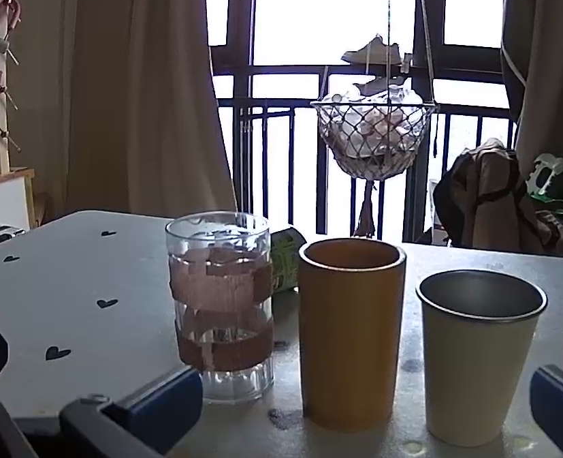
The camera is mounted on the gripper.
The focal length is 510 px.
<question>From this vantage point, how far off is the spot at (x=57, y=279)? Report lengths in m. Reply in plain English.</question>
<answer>Looks like 0.612 m.</answer>
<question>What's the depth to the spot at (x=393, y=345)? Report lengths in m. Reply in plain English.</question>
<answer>It's about 0.322 m away.</answer>
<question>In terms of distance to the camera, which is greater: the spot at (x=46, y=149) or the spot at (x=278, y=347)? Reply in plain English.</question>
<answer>The spot at (x=46, y=149), it's more distant.</answer>
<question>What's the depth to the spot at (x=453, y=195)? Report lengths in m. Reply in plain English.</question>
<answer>Maybe 1.173 m.</answer>
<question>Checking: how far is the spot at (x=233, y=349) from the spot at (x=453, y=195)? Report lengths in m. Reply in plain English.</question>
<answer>0.948 m</answer>
